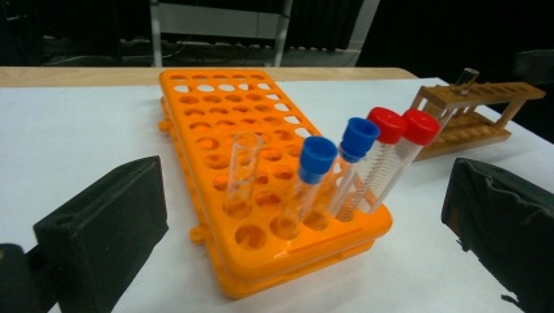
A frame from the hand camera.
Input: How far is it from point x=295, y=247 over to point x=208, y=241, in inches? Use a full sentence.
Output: The straight-line distance between point x=295, y=247 and point x=208, y=241 is 2.4 inches.
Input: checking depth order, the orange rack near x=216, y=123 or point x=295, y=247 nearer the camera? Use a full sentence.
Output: Of the orange rack near x=216, y=123 and point x=295, y=247, nearest the camera position is point x=295, y=247.
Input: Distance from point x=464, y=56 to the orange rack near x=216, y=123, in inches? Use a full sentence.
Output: A string stretched from the orange rack near x=216, y=123 to point x=464, y=56 would measure 45.2 inches.
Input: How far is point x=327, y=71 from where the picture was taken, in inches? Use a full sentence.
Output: The scene depth at point x=327, y=71 is 22.9 inches.
